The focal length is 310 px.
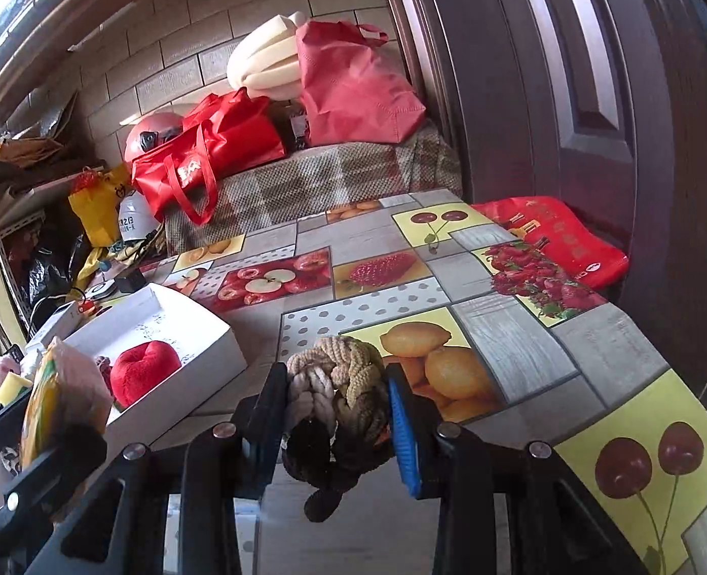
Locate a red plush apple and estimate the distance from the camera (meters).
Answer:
[145, 370], 0.190 meters

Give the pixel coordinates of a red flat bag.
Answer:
(558,241)

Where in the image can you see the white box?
[198,352]

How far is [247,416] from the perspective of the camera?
3.39 inches

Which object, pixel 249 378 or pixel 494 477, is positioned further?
pixel 249 378

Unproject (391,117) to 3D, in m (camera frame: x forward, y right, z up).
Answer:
(0.554, 0.079, 0.336)

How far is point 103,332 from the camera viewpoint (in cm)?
32.5

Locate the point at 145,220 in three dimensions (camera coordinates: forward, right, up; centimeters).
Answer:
(76.6, -61.3, 20.1)

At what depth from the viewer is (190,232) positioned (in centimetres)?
71.0

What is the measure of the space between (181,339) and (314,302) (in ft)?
0.51

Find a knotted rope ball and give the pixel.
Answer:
[335,393]

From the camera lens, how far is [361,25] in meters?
0.67

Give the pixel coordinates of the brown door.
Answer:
(593, 99)

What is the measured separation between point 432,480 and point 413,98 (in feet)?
2.12

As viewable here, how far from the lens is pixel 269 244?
0.51 meters

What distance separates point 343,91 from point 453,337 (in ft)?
1.86

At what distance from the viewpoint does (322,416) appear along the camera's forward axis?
99mm

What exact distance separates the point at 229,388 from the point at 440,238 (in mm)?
303

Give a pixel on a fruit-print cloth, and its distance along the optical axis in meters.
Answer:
(517, 342), 0.203 meters

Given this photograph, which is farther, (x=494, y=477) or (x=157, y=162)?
(x=157, y=162)

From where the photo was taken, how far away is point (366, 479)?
0.15m

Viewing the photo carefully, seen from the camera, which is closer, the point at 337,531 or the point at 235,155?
the point at 337,531

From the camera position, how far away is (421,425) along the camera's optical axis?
0.269 ft
